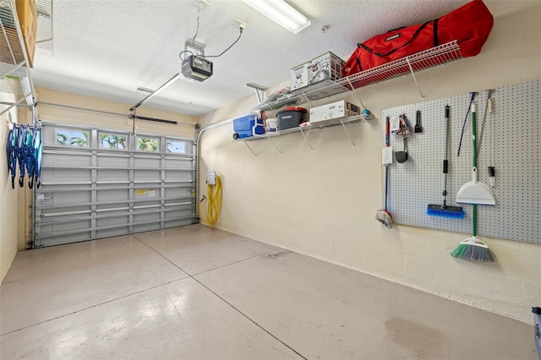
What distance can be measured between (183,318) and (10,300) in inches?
66.2

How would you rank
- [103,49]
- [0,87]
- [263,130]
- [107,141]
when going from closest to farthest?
[0,87] → [103,49] → [263,130] → [107,141]

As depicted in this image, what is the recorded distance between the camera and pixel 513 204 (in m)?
1.84

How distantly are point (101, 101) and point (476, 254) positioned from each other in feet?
19.8

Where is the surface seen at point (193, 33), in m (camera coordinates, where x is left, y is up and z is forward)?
(0.81, 1.56, 2.50)

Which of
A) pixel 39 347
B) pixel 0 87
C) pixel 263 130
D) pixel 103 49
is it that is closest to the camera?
pixel 39 347

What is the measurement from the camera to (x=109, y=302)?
2145 millimetres

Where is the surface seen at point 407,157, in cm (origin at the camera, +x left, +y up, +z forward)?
(-138, 23, 237)

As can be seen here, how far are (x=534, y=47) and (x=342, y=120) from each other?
1.53m

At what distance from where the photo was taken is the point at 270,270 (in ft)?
9.46

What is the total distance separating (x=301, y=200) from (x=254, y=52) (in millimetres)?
2053

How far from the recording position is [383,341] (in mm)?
1638

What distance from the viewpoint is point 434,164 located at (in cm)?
221

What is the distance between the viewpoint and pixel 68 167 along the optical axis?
4.13 meters

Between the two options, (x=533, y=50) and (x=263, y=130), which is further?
(x=263, y=130)

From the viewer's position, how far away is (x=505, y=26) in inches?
75.6

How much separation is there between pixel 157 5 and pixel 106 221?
159 inches

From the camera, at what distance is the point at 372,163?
2680mm

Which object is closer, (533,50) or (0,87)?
(533,50)

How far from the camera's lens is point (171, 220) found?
5.39 meters

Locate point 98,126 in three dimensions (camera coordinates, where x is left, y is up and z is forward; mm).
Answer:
(3292, 1027, 4504)

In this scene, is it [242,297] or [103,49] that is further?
[103,49]

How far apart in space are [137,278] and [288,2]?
125 inches
